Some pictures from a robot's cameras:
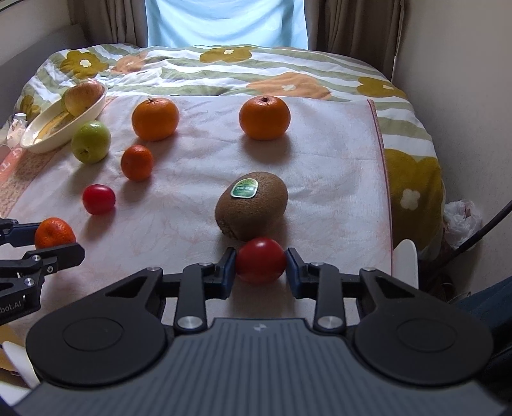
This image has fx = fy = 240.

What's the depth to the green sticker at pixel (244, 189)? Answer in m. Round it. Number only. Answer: 0.17
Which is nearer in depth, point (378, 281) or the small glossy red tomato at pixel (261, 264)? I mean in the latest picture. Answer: point (378, 281)
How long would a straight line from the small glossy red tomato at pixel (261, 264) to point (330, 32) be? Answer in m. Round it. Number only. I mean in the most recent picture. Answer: 1.45
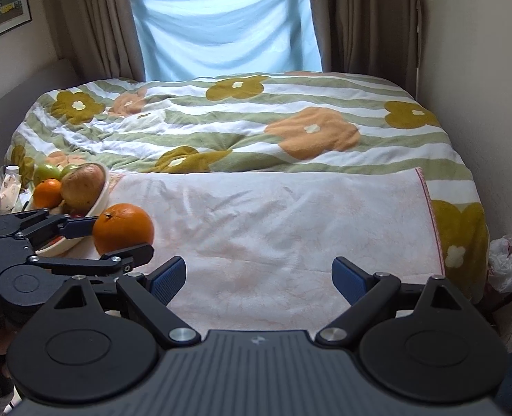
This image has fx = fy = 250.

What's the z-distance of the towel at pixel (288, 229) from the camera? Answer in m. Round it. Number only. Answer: 0.27
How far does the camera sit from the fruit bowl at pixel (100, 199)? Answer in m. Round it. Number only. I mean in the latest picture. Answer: 0.30
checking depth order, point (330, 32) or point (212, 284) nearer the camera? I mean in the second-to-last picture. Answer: point (212, 284)
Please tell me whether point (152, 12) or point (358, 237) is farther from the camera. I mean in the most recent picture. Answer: point (152, 12)
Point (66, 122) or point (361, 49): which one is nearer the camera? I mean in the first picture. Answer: point (66, 122)
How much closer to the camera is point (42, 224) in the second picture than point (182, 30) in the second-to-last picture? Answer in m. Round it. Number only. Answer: 1.14
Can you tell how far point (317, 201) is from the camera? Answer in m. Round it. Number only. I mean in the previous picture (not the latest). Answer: 0.20
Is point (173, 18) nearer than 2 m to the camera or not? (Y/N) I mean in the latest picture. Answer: Y.
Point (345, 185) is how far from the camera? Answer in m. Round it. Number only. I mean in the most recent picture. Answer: 0.31
